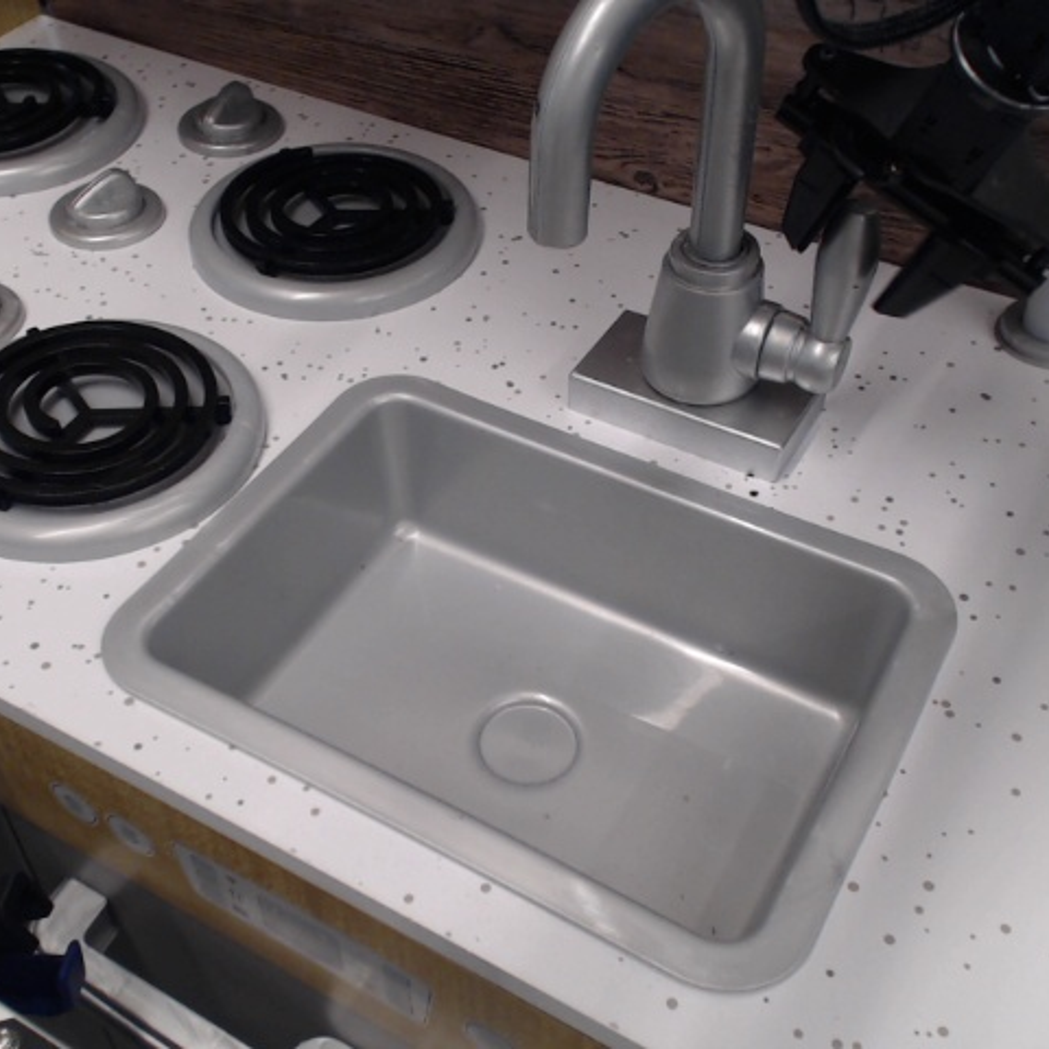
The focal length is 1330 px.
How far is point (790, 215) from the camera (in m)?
0.454
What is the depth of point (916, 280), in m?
0.441
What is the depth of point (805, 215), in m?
0.449
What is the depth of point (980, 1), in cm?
37.1
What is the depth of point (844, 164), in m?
0.422
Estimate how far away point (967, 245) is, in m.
0.418
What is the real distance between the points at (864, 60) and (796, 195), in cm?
4.8
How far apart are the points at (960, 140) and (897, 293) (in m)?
0.070
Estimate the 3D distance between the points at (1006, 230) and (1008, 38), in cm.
7.4
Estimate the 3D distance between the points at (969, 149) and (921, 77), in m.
0.040
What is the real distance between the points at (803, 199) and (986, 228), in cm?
6.0
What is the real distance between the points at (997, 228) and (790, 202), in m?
0.069
